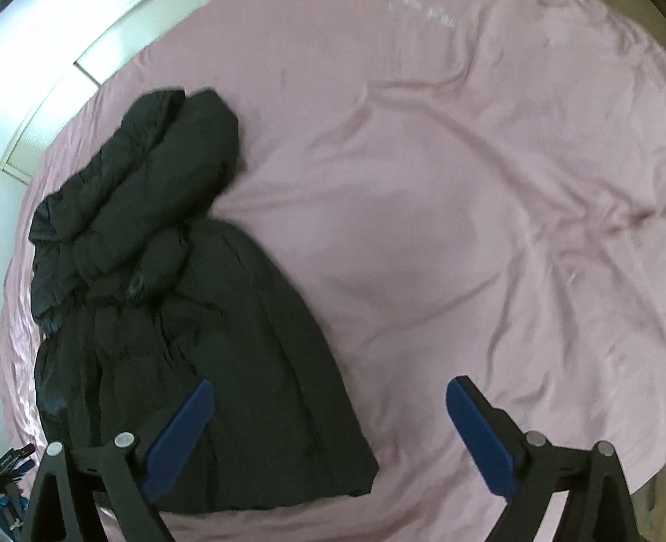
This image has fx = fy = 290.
Find the distance between the surface at (272, 187) and the camera. Use mm. Digits only. 305
Find the distance between the surface at (455, 69) and the camera. Use mm. Digits only. 267
Find the distance between the surface at (238, 170) and the camera. Use mm. Digits only. 327
Find the distance between the surface at (404, 450) and the camera. Use mm. Digits only. 206
Find the distance between the surface at (265, 192) and the camera. Use mm. Digits only. 305
Find the distance between the surface at (240, 145) and the camera. Use mm. Digits only. 337
Distance of the surface at (389, 525) from the lens? Use mm. Digits only. 186
How far is the surface at (389, 525) located from the surface at (404, 450)? Use mm. Digits only. 83
